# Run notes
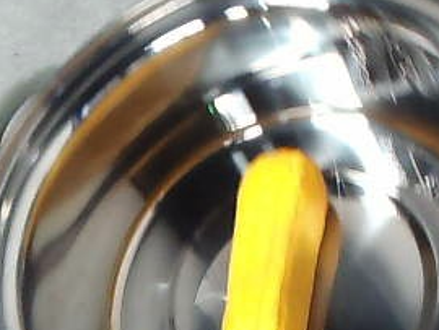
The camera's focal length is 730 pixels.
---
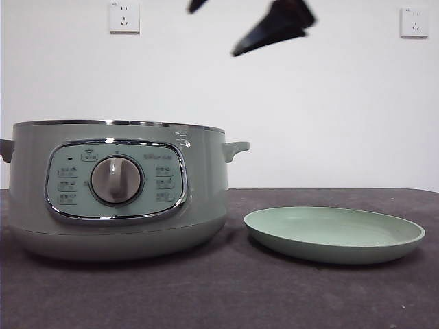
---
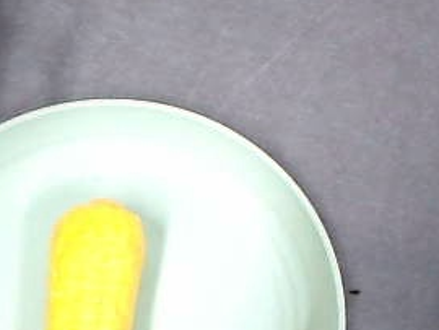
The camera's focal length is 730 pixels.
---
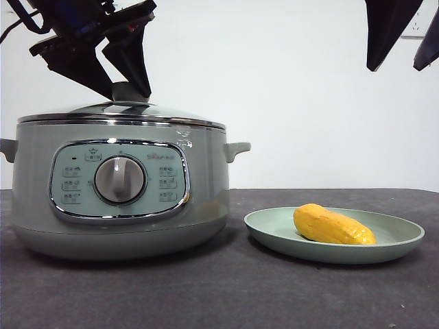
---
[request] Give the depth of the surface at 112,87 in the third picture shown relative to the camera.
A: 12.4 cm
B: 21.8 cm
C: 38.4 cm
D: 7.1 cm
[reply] C
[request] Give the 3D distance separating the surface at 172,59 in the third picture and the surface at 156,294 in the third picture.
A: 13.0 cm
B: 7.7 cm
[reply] A
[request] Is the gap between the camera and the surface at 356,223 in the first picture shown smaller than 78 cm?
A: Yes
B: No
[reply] A
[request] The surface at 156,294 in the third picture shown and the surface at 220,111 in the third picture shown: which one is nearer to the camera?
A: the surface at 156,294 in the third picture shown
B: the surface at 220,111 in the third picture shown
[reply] A
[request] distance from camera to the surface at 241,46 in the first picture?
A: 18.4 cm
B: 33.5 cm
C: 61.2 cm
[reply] B
